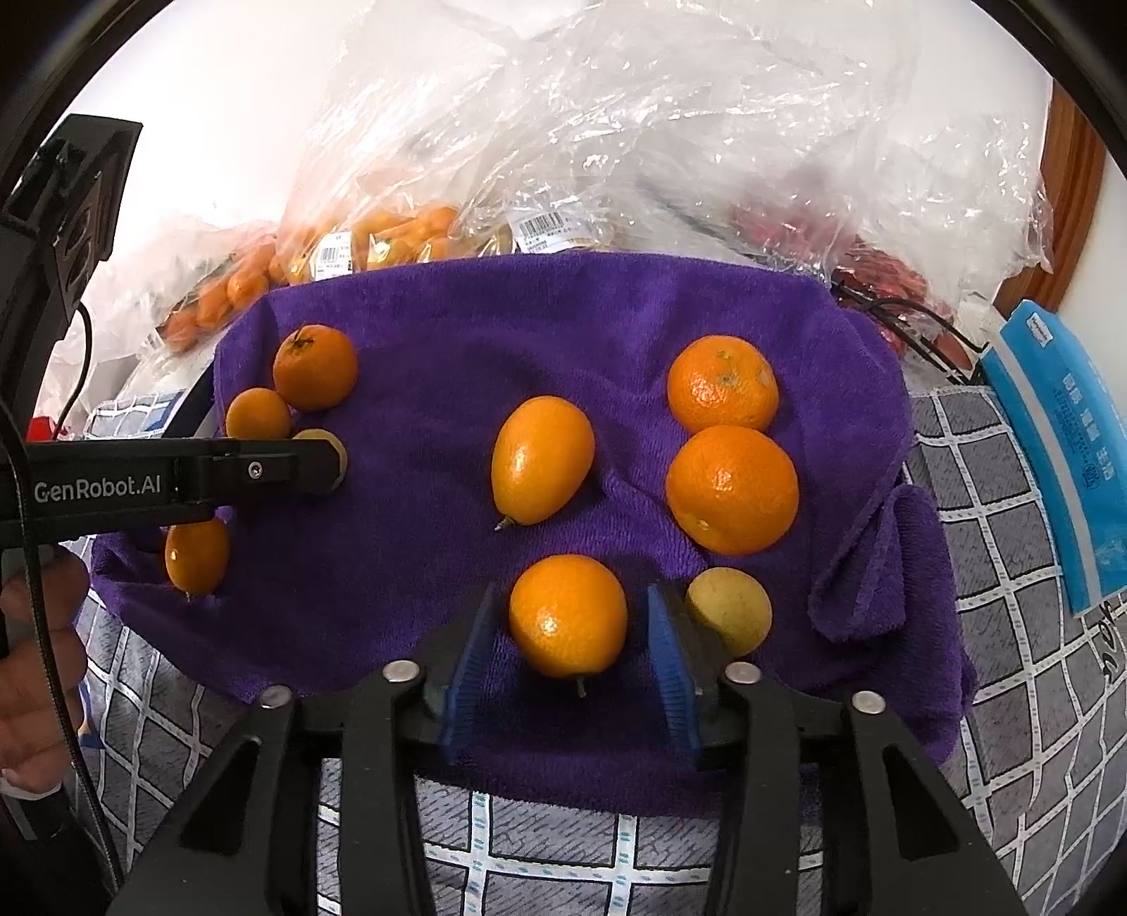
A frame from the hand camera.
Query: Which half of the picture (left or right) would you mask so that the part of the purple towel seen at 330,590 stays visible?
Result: right
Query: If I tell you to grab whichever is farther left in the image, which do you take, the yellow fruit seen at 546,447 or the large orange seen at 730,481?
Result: the yellow fruit
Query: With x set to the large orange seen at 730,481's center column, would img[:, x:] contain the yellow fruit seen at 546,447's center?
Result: no
